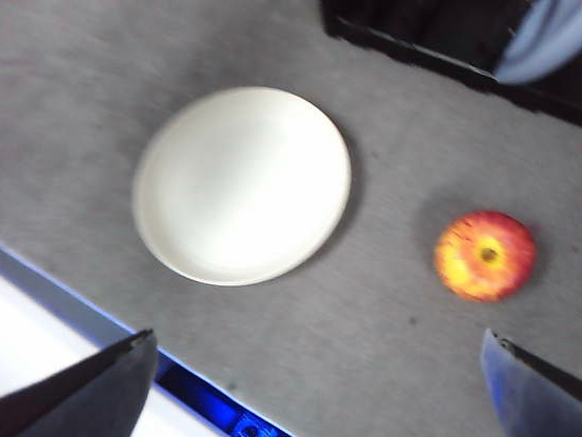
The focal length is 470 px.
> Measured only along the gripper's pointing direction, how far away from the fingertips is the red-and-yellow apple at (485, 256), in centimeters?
21.0 centimeters
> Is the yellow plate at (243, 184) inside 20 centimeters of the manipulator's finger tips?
nope
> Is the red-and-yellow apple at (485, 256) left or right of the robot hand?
right
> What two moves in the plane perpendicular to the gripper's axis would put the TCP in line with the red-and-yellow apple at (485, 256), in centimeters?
right by 11.5 centimeters / down by 5.8 centimeters
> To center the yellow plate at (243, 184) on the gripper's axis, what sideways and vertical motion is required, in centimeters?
left by 8.4 centimeters / down by 3.4 centimeters
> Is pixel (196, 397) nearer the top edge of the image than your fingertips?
nope
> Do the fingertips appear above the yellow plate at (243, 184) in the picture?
nope
